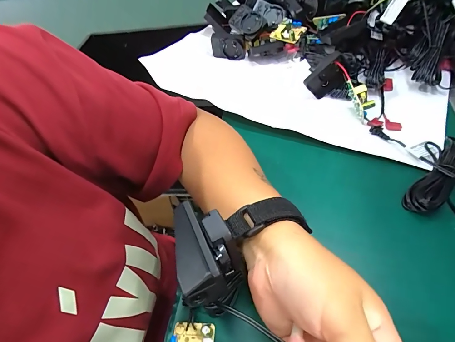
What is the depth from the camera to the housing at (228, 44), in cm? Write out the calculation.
Edge pixels: (211, 46), (245, 46)
True size across the line of sight ≈ 5.9 cm
Size in pixels = 245 - 211 = 34 px
Focal length ≈ 280 px
Distance from the camera = focal length * true size / size in pixels = 280 * 5.9 / 34 = 48.6 cm
